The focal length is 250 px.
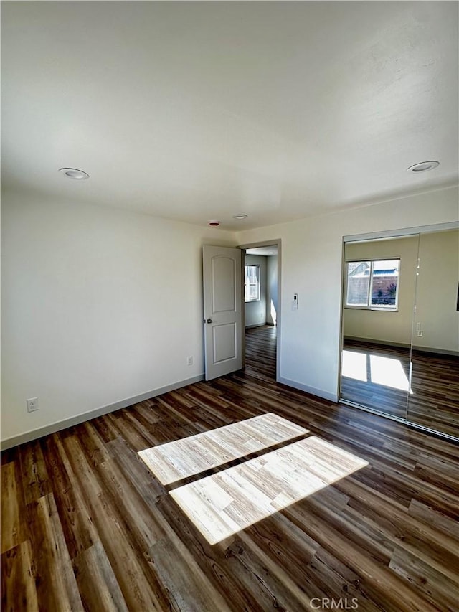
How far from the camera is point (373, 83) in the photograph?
1.07m

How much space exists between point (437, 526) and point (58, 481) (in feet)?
8.83

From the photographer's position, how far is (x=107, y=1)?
751 mm

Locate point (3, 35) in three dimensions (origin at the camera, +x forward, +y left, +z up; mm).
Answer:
(848, 775, 927)

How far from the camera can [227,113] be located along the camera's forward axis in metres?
1.26

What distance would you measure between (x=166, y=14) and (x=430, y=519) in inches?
114

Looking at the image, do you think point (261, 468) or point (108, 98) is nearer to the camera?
point (108, 98)

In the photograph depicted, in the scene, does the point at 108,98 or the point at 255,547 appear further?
the point at 255,547

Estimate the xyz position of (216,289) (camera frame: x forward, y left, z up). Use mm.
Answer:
(3906, 198, 261)

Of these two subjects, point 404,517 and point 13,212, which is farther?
point 13,212

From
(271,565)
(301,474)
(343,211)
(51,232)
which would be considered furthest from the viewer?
(343,211)

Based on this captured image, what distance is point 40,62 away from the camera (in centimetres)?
96

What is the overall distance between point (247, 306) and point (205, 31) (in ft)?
22.8

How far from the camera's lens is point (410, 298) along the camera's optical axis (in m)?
3.91

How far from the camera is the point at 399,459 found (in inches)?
85.0

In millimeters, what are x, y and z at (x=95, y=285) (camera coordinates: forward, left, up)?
(2768, 1497, 225)

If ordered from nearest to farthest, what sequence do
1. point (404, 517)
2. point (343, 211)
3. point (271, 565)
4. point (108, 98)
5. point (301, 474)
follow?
point (108, 98) < point (271, 565) < point (404, 517) < point (301, 474) < point (343, 211)

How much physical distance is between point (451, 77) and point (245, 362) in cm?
428

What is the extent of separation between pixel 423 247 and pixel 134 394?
3858 millimetres

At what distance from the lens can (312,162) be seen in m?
1.77

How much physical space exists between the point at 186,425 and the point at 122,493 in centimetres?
94

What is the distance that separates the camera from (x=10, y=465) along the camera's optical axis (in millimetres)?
2119

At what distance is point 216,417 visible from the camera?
2.86 metres
